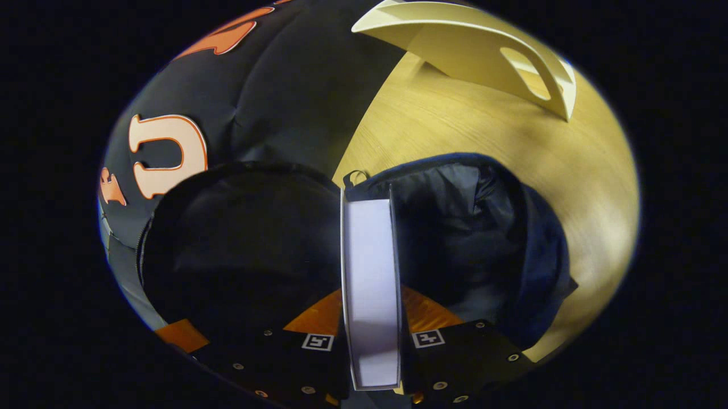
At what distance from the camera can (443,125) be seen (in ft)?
0.751

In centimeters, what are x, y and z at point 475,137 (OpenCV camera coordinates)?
(14.2, -10.4, 18.4)

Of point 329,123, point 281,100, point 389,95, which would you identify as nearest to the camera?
point 281,100

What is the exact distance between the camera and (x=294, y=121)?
0.353 metres

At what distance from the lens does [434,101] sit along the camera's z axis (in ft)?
0.783

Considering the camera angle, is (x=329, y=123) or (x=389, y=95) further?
(x=329, y=123)

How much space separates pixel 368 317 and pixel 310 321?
34mm

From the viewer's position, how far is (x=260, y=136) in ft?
1.096

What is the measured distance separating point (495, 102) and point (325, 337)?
0.996ft

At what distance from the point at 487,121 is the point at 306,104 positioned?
0.360 m

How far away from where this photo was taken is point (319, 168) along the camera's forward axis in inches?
20.66

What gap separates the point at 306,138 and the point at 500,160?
42.0 cm

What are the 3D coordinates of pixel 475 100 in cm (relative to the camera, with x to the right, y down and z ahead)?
(15.3, -17.1, 17.1)

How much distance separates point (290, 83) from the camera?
264mm

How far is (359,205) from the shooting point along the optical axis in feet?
0.395

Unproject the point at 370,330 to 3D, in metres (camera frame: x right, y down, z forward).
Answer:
(0.003, 0.082, 0.085)

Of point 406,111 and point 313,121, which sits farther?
point 313,121

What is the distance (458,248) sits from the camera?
169 millimetres

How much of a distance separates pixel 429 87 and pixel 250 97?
1.144ft

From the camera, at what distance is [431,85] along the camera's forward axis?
0.780ft

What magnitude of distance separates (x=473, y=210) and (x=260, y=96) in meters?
0.428

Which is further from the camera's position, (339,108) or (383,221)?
(339,108)

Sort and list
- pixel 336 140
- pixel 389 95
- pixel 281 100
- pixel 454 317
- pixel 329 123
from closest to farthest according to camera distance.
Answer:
pixel 454 317, pixel 281 100, pixel 389 95, pixel 329 123, pixel 336 140
